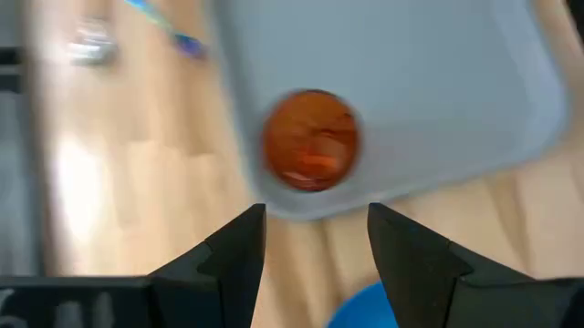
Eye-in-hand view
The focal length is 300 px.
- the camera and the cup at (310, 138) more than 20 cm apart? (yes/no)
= Yes.
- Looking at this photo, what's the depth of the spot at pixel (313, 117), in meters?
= 0.27
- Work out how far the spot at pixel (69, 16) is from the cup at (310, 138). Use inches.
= 19
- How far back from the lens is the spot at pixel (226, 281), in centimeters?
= 6
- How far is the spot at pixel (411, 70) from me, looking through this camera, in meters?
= 0.36
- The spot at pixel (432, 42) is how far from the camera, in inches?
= 14
